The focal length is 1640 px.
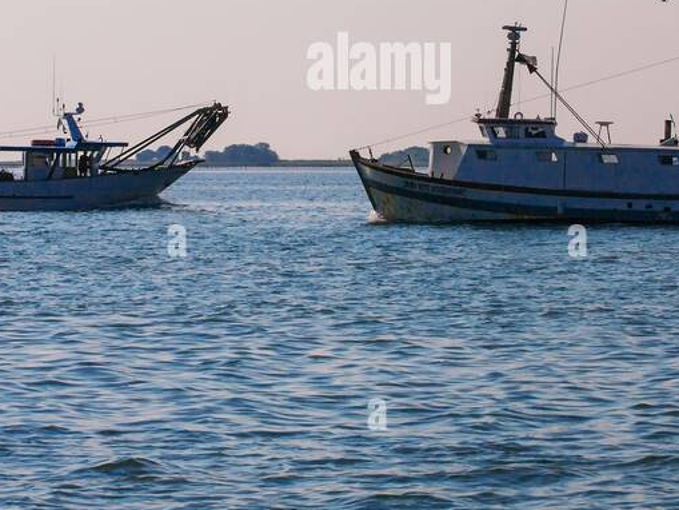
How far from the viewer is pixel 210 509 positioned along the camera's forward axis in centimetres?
1581

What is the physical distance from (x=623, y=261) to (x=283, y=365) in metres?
31.3

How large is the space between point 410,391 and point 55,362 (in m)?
7.13

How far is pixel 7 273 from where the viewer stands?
2103 inches

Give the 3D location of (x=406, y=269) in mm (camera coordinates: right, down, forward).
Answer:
(2174, 448, 53525)

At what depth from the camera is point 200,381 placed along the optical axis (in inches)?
1013

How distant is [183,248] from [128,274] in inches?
636

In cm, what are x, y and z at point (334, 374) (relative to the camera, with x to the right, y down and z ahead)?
(-8, 191, 2657)

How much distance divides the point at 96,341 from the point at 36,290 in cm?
1440

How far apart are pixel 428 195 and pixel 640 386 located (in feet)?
168

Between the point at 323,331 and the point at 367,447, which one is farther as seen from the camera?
the point at 323,331

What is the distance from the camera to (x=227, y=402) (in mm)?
23139

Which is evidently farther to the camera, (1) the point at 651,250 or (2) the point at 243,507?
(1) the point at 651,250

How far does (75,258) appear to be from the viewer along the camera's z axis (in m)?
62.0

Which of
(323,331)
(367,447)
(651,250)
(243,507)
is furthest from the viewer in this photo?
(651,250)

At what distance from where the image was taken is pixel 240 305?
135 ft

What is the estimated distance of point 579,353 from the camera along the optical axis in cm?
2976

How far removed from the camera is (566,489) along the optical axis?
16.7m

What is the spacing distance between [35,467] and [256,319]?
62.7 feet

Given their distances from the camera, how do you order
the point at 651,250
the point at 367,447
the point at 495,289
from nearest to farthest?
the point at 367,447, the point at 495,289, the point at 651,250

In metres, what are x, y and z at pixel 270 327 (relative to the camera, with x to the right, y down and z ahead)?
(-1.46, 1.53, 35.01)

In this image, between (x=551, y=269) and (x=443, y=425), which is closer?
(x=443, y=425)

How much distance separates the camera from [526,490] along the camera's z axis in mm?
16638
